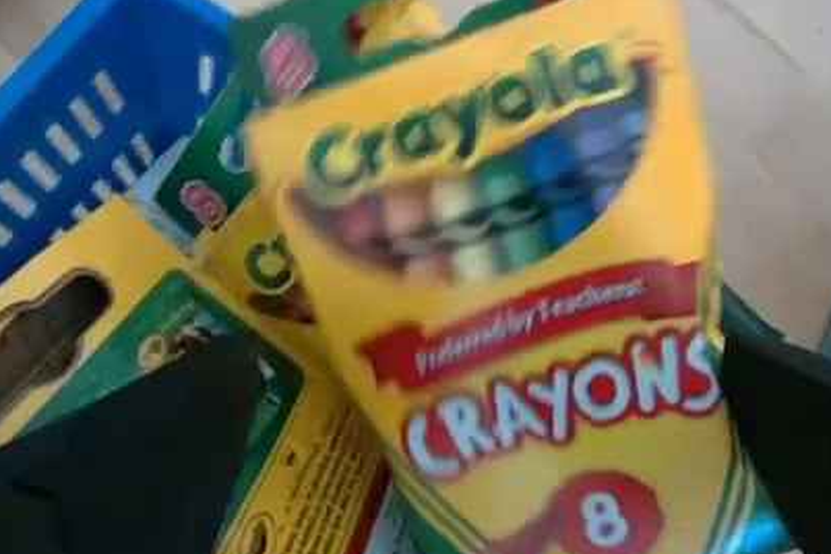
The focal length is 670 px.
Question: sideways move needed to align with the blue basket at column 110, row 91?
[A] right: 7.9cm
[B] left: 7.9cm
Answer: B

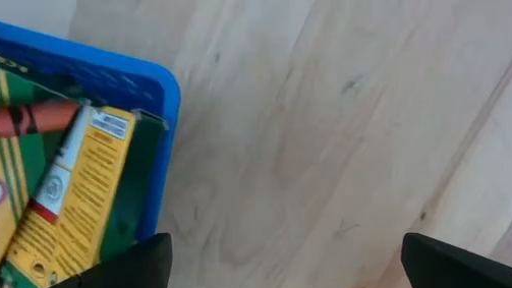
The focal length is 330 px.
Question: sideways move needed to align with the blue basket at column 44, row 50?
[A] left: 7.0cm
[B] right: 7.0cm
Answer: A

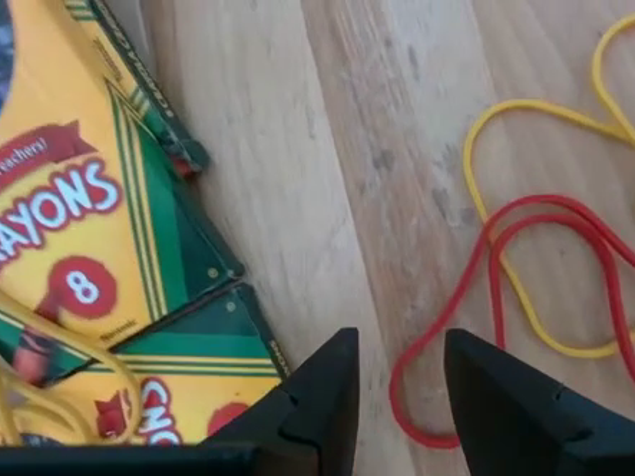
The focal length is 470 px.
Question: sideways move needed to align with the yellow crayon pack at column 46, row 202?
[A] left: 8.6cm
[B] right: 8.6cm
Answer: A

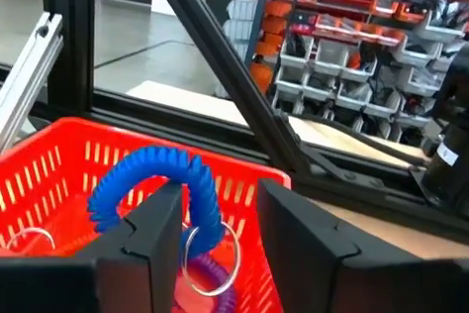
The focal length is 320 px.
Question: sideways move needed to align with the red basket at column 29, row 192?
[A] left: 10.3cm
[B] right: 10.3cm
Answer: A

